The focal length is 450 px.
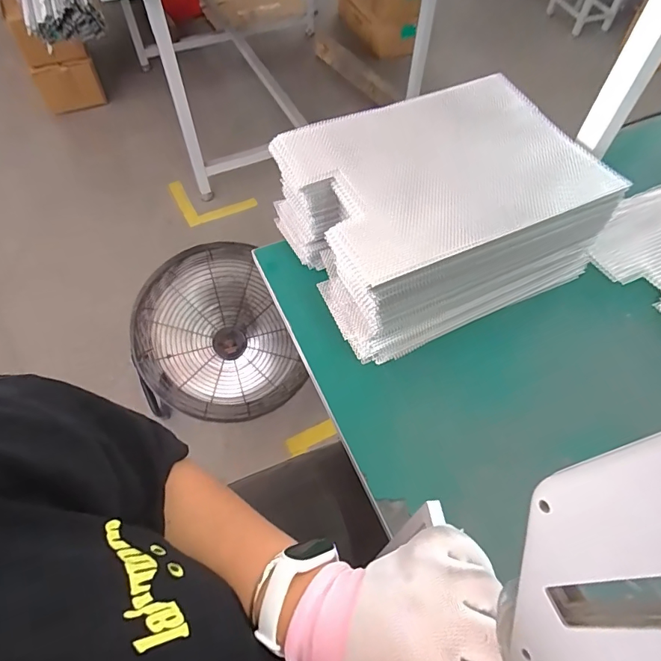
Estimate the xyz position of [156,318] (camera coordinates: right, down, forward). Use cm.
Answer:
(-39.7, -2.6, 101.9)

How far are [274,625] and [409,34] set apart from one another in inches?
92.46

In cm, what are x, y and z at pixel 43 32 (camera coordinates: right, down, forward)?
(-80.6, -83.7, 125.3)

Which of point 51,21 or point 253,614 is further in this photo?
point 51,21

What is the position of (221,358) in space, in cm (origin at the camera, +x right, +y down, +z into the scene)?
(-26.0, 6.7, 106.4)

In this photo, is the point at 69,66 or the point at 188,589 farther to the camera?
the point at 69,66

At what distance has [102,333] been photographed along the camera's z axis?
2176 mm

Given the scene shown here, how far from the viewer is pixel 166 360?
105.1 cm

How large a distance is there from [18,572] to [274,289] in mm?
437

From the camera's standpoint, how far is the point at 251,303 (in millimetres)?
1064

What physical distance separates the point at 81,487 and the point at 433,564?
207 millimetres

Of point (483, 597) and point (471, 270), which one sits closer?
point (483, 597)

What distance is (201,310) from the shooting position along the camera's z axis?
1.044 m

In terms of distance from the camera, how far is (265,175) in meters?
1.700

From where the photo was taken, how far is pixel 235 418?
3.713 feet

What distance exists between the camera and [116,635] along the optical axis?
0.718ft

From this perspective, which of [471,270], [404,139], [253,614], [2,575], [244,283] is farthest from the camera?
[244,283]

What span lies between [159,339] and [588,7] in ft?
8.435

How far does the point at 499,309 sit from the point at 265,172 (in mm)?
1335

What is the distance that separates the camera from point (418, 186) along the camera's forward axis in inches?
22.07

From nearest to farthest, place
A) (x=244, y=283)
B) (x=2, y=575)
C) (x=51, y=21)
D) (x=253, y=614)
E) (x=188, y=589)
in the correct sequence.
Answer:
(x=2, y=575) < (x=188, y=589) < (x=253, y=614) < (x=244, y=283) < (x=51, y=21)

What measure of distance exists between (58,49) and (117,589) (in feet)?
7.436

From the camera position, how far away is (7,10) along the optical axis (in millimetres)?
1760
